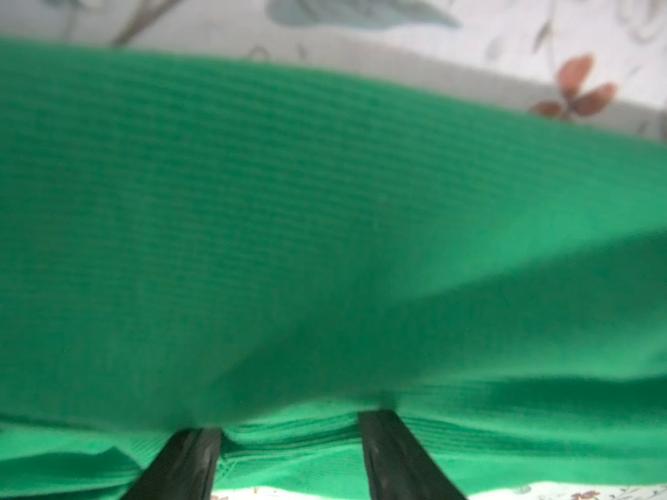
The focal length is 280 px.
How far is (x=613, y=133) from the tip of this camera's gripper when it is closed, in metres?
0.10

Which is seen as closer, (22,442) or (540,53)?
(540,53)

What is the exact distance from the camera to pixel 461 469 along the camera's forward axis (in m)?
0.13

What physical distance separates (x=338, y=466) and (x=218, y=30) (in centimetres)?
14.3

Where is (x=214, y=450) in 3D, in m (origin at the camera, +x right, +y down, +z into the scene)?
(-0.036, 0.057, 0.081)

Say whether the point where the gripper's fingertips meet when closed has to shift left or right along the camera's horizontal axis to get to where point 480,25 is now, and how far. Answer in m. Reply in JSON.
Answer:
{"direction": "right", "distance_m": 0.037}

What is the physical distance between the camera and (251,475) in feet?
0.38

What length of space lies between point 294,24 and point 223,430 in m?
0.10

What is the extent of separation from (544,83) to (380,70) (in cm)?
2.8

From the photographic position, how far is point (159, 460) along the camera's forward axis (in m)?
0.06

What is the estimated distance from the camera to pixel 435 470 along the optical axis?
0.06m

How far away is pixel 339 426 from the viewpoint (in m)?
0.10

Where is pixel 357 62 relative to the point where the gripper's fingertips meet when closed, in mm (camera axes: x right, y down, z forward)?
(18, -80, -44)

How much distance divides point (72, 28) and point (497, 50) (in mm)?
69

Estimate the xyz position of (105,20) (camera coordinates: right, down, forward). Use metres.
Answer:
(-0.037, -0.035, 0.040)

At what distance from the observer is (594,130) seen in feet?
0.19

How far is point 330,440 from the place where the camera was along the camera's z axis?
100 mm

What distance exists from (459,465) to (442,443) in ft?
0.11

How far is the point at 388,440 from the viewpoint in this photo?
0.07 m

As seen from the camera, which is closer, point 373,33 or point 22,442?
point 373,33

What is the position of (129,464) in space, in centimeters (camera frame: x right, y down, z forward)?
(-7.0, 6.9, 8.8)

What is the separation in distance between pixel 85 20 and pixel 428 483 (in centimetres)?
10.1

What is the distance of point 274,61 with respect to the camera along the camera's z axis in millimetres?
47
